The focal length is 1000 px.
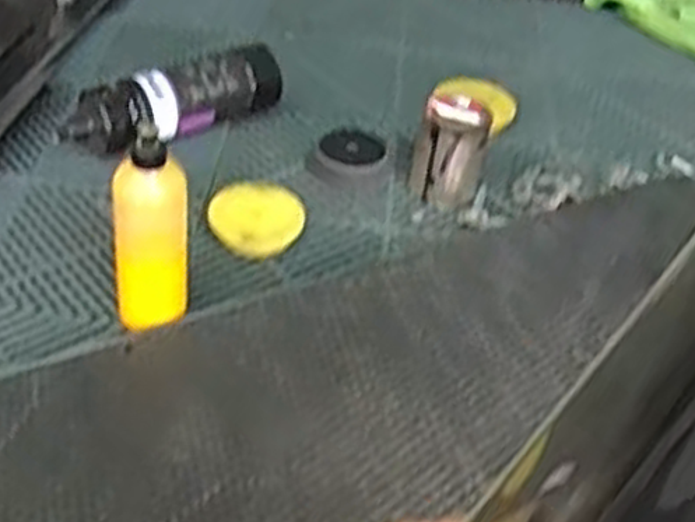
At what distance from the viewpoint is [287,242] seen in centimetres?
102.7

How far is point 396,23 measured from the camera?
144.1 centimetres

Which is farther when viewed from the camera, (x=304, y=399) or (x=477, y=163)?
(x=477, y=163)

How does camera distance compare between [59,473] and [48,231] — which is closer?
[59,473]

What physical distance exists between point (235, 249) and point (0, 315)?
9.40 inches

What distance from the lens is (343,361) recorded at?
90.6 centimetres

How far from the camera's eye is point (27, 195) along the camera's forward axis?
1057mm

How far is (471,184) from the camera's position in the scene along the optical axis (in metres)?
1.11

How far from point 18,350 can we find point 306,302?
27.4cm

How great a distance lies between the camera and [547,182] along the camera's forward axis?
1.15 m

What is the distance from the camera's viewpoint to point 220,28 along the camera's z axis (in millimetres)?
1404

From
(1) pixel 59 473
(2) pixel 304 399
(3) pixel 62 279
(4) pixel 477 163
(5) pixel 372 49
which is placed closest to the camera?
(1) pixel 59 473

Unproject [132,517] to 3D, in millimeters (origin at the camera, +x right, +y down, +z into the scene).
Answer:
(-166, 197, 768)

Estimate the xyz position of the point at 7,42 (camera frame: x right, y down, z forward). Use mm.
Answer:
(-426, -274, 1208)

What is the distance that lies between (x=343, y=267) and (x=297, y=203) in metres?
0.09

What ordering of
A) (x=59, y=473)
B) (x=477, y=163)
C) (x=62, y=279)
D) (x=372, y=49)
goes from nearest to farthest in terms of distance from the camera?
1. (x=59, y=473)
2. (x=62, y=279)
3. (x=477, y=163)
4. (x=372, y=49)

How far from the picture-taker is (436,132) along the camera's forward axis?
3.465 feet

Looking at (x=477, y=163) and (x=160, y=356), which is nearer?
(x=160, y=356)

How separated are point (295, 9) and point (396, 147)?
0.40 m

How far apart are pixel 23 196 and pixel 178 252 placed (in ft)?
0.88

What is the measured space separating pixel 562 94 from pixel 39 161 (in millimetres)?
647

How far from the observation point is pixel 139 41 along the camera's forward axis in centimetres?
132.1

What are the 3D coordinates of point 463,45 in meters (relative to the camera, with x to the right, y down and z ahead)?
(0.158, -0.296, 1.387)
